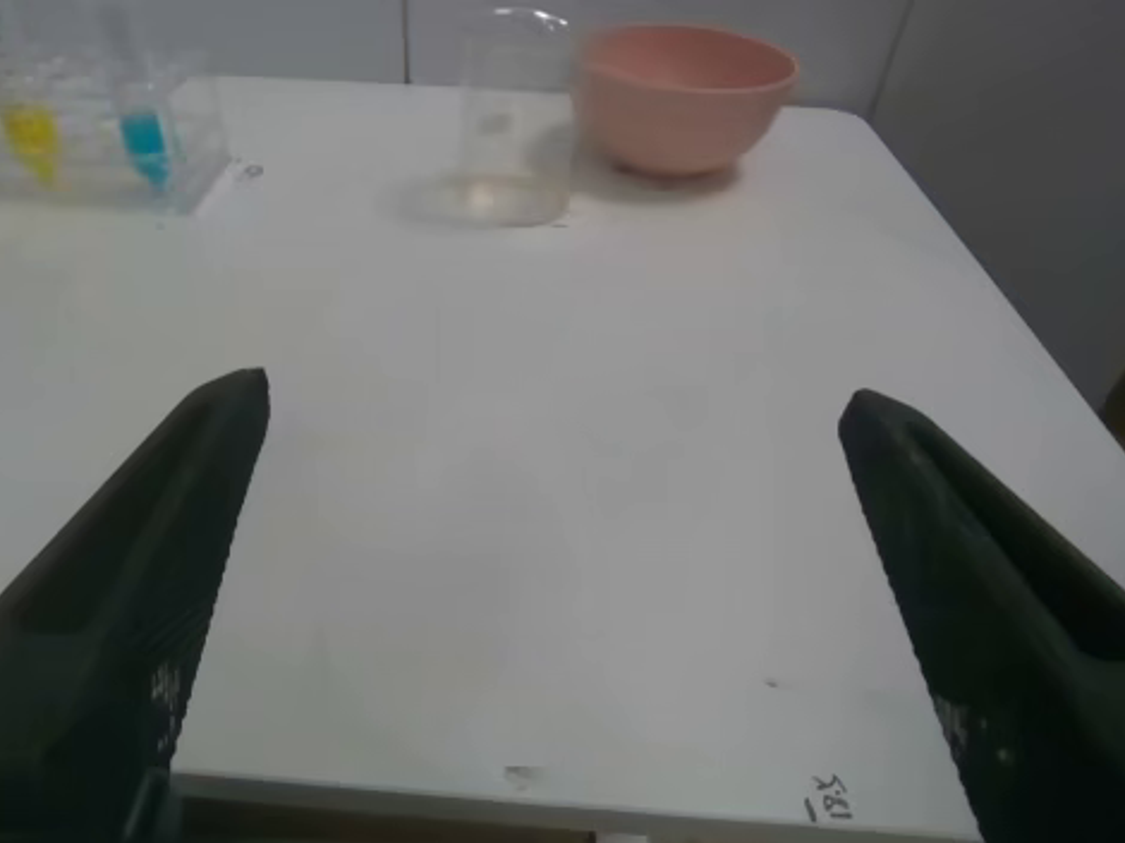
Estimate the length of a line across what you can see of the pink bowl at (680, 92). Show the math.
True size ≈ 12.5 cm
Opposite edges: (578, 84), (774, 117)
Apparent size = sqrt((774 - 578)^2 + (117 - 84)^2) = 199 px
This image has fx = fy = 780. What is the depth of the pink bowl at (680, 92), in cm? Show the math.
Distance from the camera = focal length * true size / apparent size = 780 * 12.5 / 199 = 49.0 cm
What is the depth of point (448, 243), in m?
0.46
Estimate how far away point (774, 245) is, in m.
0.47
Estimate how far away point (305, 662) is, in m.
0.26
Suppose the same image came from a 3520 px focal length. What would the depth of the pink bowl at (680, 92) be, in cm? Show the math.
Distance from the camera = focal length * true size / apparent size = 3520 * 12.5 / 199 = 221.1 cm
